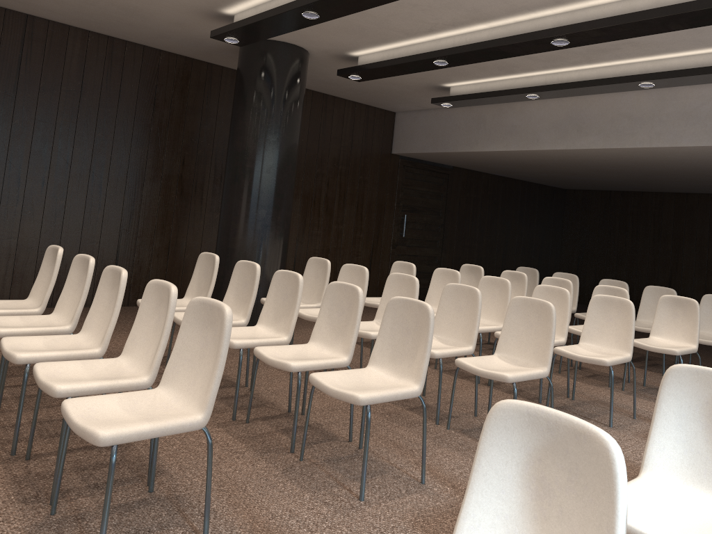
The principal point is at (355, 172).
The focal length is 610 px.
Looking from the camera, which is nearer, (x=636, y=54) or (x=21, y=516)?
(x=21, y=516)

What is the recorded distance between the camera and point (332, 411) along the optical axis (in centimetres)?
414

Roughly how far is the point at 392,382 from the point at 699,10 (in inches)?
124

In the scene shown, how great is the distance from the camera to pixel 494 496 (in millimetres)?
1522

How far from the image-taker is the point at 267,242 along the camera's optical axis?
651 cm

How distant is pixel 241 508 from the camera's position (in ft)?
8.76

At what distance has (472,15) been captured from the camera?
5256 mm

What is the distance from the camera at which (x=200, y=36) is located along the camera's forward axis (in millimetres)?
6773

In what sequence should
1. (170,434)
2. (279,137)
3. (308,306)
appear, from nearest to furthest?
(170,434), (308,306), (279,137)

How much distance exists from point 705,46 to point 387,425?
4.28 metres

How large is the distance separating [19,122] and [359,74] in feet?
12.1

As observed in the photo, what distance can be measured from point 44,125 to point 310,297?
352 centimetres

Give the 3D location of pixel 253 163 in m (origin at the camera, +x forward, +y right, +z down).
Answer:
(6.52, -1.10, -0.10)

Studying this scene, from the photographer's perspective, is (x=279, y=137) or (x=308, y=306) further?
(x=279, y=137)

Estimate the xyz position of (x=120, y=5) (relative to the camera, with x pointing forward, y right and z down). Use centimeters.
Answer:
(595, -230, -164)

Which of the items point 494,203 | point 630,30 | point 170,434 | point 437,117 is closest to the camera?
point 170,434

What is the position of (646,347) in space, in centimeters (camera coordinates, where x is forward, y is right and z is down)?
(542, 259, 155)

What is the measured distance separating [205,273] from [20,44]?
3456mm

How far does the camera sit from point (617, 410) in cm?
488

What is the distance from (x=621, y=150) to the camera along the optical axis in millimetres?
7374

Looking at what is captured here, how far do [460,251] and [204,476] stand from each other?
346 inches

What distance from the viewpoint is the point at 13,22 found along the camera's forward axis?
6.49 meters

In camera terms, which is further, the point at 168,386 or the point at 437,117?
the point at 437,117
